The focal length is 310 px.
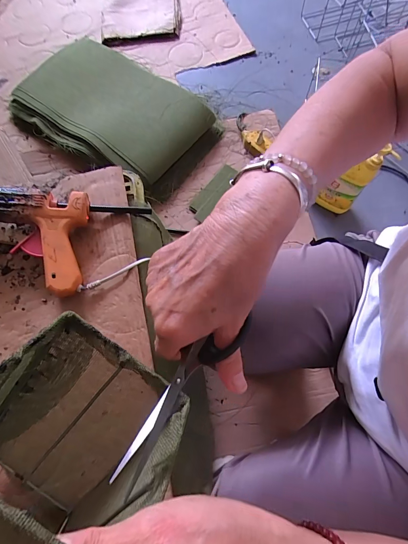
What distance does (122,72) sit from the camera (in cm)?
91.7

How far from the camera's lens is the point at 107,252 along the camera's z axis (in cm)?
48.4

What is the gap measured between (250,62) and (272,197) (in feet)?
3.686

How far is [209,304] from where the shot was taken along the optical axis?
19.2cm

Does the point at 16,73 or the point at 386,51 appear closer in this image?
the point at 386,51

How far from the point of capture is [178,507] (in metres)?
0.179

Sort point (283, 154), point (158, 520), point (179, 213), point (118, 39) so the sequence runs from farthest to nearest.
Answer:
point (118, 39), point (179, 213), point (283, 154), point (158, 520)

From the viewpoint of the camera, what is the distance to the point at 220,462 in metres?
0.669

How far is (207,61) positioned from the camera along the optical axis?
3.479ft

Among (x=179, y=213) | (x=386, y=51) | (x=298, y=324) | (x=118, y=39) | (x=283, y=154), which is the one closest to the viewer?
(x=283, y=154)

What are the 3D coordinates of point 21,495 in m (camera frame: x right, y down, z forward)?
(-0.227, 0.278, 0.385)

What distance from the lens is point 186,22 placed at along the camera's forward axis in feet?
3.716

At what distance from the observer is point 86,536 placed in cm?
17.0

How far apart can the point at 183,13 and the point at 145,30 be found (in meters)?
0.177

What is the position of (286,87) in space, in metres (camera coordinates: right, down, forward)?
(0.273, -0.610, 1.022)

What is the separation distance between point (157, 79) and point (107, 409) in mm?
927

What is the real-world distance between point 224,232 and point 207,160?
80.4 centimetres

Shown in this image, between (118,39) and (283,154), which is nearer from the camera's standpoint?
(283,154)

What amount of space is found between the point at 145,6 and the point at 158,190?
2.720ft

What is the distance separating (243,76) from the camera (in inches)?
41.09

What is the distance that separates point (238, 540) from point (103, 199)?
1.534ft

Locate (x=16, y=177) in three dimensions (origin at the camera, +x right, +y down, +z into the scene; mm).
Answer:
(-574, -288, 942)

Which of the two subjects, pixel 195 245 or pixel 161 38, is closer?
pixel 195 245
